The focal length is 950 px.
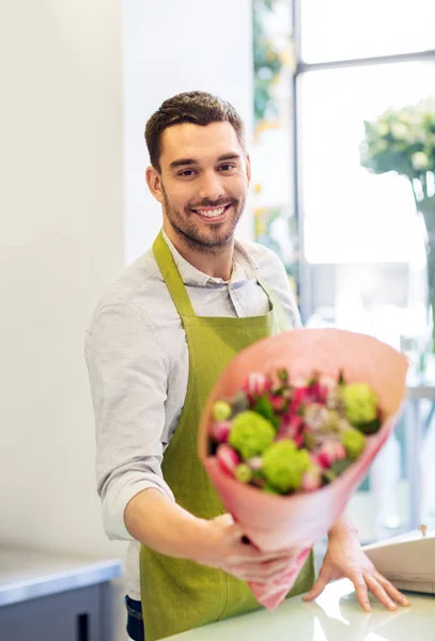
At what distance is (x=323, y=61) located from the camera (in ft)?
12.0

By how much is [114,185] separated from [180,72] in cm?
40

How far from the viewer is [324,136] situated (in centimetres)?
369

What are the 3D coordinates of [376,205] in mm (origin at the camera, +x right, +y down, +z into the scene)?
(598, -431, 3566)

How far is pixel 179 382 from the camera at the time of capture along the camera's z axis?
172 centimetres

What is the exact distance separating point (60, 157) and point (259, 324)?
35.0 inches

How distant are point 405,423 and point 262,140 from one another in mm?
1217

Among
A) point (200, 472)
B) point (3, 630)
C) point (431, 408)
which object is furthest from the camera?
point (431, 408)

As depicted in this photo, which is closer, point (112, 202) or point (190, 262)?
point (190, 262)

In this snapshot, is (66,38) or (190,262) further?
(66,38)

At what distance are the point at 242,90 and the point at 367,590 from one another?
5.59 feet

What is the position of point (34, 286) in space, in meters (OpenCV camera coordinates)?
(-0.48, -0.09, 2.51)

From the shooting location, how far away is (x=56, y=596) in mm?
2256

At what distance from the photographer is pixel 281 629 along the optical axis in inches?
59.7

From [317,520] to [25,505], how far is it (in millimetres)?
1679

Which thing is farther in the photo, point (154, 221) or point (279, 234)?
point (279, 234)

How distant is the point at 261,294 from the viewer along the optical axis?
196 cm

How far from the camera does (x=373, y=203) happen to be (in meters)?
3.57

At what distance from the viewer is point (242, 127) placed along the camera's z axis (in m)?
1.80

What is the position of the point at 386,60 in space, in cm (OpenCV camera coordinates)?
(63, -98, 357)

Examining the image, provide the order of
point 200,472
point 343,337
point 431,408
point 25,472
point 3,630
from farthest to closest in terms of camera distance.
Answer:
point 431,408 → point 25,472 → point 3,630 → point 200,472 → point 343,337

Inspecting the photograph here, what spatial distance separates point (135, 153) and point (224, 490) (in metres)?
1.51

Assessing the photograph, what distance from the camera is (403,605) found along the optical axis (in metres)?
1.64
